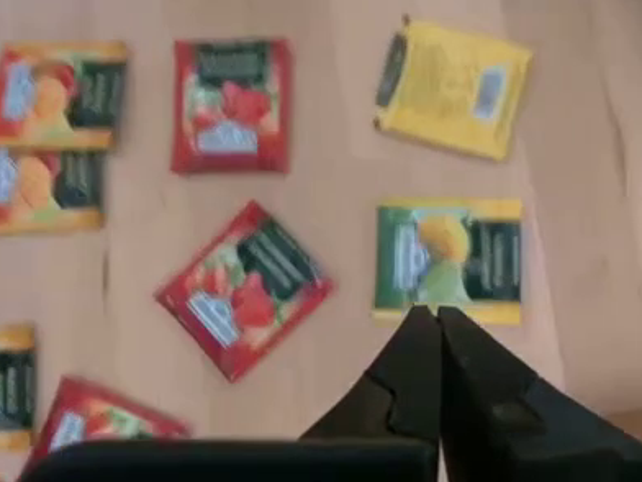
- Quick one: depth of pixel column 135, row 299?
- approx. 12.0 in
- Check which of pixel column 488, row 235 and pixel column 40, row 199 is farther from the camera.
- pixel column 40, row 199
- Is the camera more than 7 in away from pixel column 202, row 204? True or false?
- true
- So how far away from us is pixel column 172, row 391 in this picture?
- approx. 11.6 in
